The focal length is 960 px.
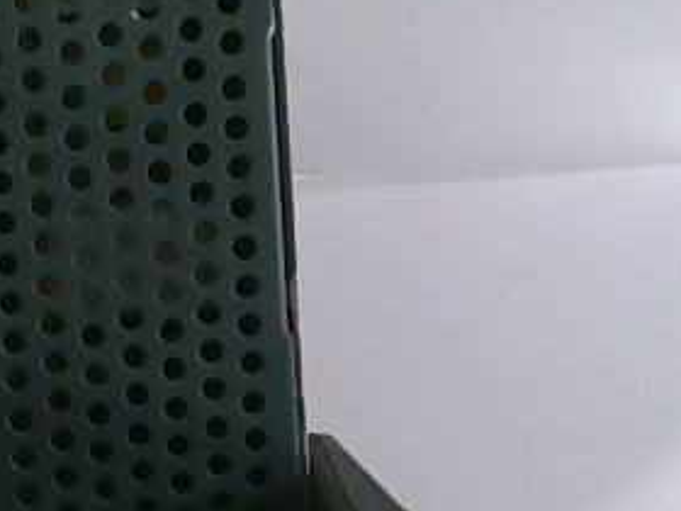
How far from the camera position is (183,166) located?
11.9 centimetres

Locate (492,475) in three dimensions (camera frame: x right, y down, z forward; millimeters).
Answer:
(144, 212, 932)

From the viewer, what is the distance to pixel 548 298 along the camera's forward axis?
99.6 cm

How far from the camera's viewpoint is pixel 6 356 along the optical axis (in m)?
0.12

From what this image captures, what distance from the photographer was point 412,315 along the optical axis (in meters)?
0.98

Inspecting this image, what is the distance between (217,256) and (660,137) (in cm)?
91.3

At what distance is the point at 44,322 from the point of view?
12.0 centimetres

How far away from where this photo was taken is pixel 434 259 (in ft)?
3.27

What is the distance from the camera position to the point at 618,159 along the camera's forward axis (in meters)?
1.02

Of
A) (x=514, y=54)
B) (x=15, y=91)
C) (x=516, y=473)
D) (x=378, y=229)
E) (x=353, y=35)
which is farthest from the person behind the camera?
(x=378, y=229)

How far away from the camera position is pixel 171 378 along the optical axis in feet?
0.40

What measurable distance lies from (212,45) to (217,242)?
24 millimetres

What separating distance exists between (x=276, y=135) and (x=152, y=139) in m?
0.02

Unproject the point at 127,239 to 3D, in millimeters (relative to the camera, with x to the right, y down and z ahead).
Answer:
(-27, -2, 119)

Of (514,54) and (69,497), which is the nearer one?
(69,497)

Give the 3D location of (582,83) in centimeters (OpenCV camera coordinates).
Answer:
(19.3, -13.8, 82.7)

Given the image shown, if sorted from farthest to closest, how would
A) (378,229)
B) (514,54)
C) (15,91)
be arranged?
1. (378,229)
2. (514,54)
3. (15,91)

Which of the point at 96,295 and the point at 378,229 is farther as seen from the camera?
the point at 378,229

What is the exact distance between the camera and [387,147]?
3.027ft

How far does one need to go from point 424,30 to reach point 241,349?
0.62m

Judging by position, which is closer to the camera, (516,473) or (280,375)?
(280,375)

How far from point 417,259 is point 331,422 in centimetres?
19.0

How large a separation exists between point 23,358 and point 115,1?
47 mm
